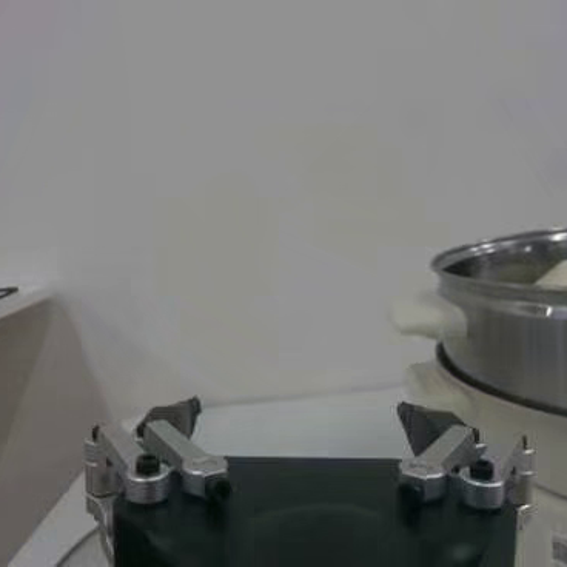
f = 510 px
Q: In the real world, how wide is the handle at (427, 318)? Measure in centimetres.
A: 4.8 cm
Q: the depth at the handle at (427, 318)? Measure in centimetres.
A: 33.5 cm
